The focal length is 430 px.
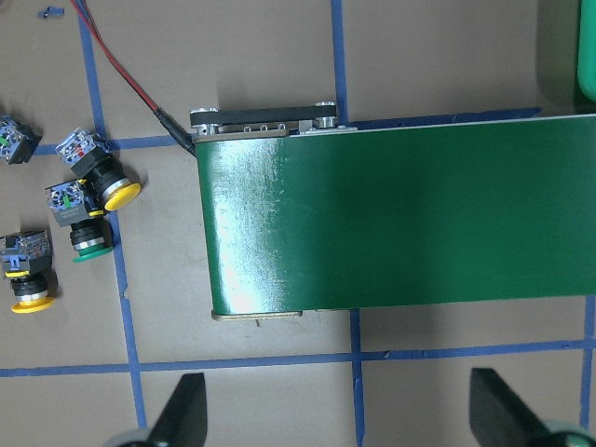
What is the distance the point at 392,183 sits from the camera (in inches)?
14.03

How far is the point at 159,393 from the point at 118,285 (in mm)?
128

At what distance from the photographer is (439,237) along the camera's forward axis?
1.187 ft

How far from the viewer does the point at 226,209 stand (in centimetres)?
36.4

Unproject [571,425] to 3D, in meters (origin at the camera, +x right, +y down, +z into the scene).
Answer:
(0.293, 0.216, 0.464)

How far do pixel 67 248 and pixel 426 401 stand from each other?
1.365ft

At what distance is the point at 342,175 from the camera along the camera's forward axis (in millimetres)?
356

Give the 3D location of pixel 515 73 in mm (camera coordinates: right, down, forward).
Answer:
(201, -143, 404)

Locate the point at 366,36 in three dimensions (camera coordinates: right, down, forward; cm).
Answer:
(6.2, -17.6, 40.3)

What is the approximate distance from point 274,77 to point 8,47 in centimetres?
26.1

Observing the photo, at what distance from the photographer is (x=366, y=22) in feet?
1.32

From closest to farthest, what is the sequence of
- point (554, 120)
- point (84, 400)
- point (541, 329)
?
point (554, 120) < point (541, 329) < point (84, 400)

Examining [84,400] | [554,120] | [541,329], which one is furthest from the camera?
[84,400]

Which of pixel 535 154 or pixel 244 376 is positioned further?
pixel 244 376

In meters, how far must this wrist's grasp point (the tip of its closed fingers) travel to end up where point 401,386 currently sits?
0.34

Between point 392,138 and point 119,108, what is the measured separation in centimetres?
26.7

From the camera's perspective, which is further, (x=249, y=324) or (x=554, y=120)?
(x=249, y=324)

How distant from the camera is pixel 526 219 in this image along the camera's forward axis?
358 mm

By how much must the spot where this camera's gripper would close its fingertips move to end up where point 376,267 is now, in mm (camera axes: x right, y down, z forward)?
(52, -21, 207)

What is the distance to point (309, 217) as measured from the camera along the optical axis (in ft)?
1.19

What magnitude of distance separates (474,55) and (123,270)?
40.8 centimetres

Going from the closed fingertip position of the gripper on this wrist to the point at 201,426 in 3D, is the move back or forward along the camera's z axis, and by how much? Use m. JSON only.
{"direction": "back", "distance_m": 0.021}

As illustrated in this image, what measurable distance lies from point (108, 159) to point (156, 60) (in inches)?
4.19

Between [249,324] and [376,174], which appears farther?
[249,324]

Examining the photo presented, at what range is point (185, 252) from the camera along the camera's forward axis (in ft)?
1.47

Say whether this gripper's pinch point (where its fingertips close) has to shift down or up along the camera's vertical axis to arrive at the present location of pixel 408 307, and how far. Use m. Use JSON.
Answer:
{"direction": "down", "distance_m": 0.028}

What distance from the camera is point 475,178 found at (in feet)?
1.16
